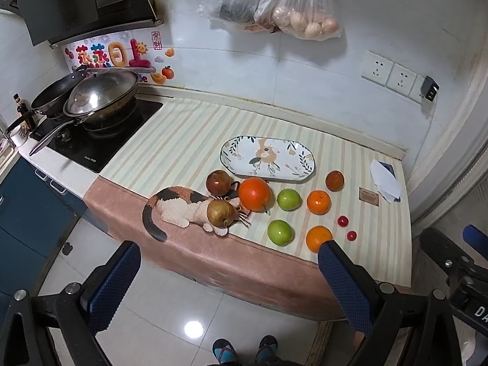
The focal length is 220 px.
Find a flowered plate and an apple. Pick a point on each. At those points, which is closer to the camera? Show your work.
Flowered plate: at (247, 156), depth ≈ 63.9 cm
Apple: at (288, 199), depth ≈ 50.5 cm
Depths: 50.5 < 63.9
Answer: apple
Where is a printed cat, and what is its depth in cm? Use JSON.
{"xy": [180, 206], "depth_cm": 54.5}
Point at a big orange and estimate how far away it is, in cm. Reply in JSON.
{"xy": [318, 234], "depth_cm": 44.3}
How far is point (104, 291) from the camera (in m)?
0.07
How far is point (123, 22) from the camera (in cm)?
55.2
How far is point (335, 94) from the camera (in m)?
0.61
